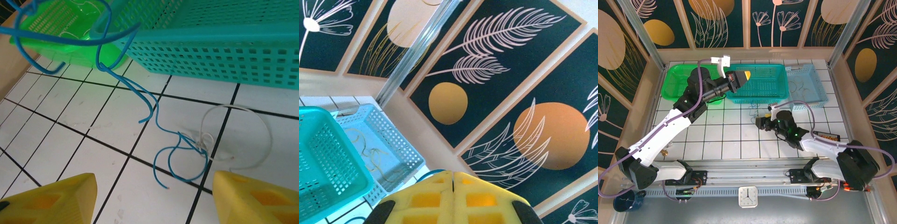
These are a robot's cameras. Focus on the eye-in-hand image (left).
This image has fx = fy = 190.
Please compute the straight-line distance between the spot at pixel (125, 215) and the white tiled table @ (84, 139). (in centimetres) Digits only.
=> 14.0
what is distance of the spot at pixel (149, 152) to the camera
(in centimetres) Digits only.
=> 23.5
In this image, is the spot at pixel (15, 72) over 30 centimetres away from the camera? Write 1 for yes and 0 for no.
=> 1
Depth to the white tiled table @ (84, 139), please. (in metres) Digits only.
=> 0.298
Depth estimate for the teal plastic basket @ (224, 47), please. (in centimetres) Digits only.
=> 16.4
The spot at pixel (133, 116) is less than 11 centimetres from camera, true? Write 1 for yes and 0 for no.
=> 0
